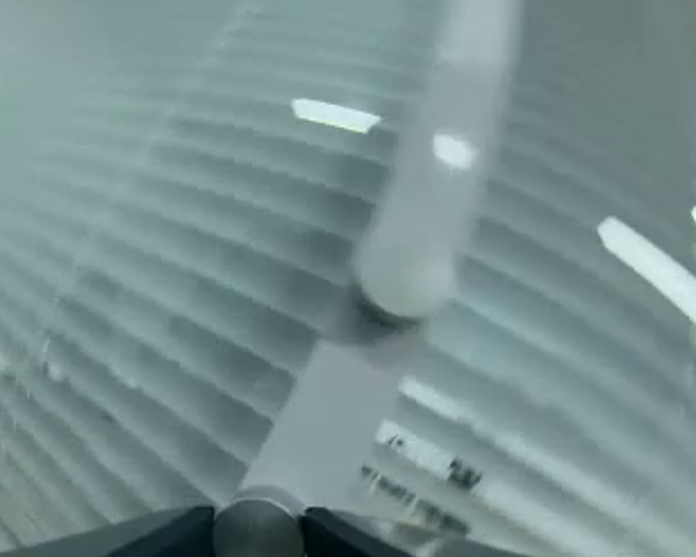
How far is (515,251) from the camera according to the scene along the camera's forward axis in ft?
0.520

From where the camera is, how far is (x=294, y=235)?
0.564ft

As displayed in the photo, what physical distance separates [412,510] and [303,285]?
10.8cm

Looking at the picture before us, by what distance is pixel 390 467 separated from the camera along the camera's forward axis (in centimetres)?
12.3

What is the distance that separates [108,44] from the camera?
26.3 cm

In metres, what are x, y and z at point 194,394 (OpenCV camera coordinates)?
(-0.071, 0.054, 0.143)

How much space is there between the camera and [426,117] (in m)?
0.160

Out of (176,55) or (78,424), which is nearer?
(78,424)

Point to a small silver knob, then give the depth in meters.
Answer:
(258, 542), 0.087 meters

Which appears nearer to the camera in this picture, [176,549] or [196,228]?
[176,549]

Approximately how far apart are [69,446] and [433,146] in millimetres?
238

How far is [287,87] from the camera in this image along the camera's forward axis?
213 millimetres

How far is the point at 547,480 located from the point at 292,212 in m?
0.168

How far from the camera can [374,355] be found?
0.122 metres

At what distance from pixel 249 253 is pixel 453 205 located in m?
0.097

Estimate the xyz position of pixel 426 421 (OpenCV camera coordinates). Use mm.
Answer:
(33, 55, 130)

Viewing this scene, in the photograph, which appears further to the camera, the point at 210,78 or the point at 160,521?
the point at 210,78

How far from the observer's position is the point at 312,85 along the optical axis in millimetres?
212
